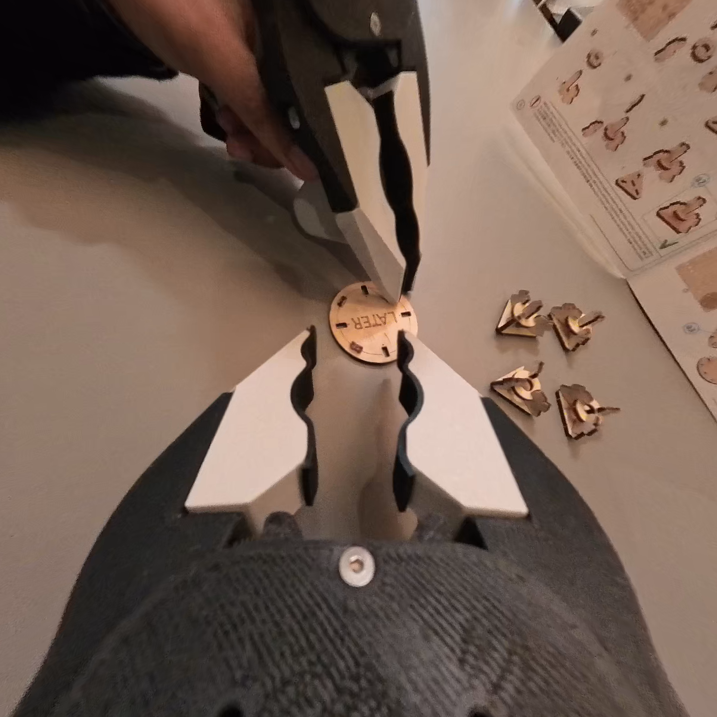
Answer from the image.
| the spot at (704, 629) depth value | 15.5 centimetres |
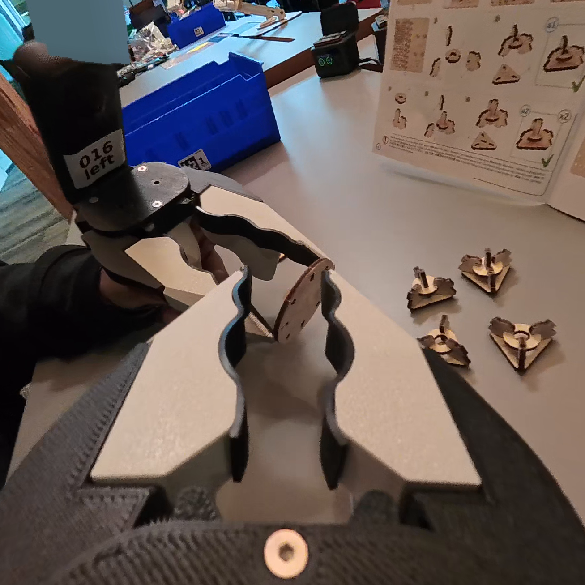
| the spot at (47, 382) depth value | 33.3 centimetres |
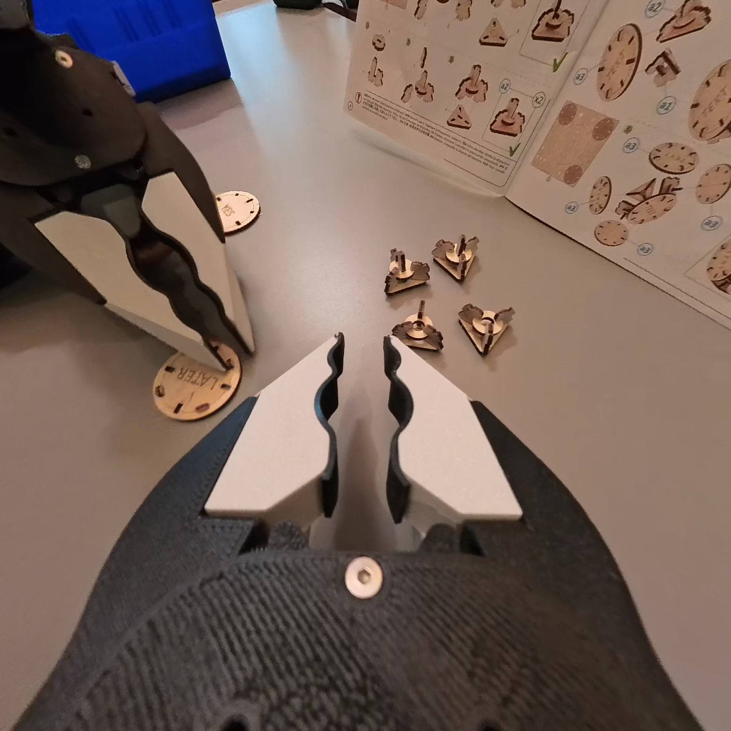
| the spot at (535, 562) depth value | 5.6 centimetres |
